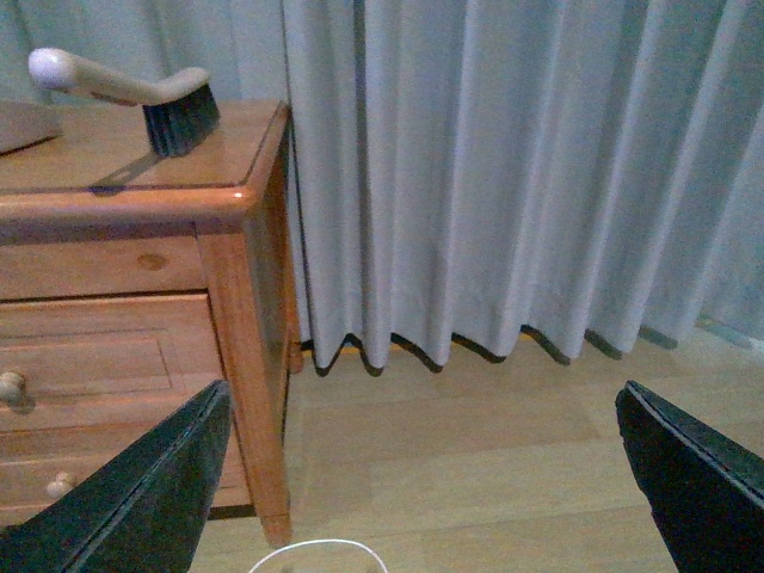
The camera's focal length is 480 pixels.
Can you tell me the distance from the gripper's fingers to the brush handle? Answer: About 32.5 cm
